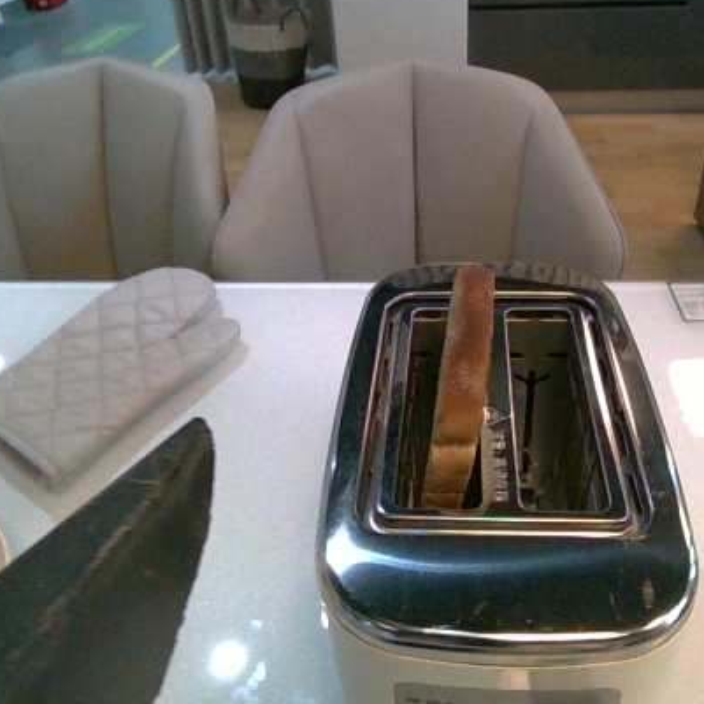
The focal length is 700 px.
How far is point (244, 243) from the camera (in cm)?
82.4
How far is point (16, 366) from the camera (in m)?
0.608
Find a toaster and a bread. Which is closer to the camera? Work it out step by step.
Toaster: at (506, 566), depth ≈ 26.4 cm
Bread: at (462, 390), depth ≈ 29.7 cm
Depths: 26.4 < 29.7
Answer: toaster
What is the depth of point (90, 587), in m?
0.068
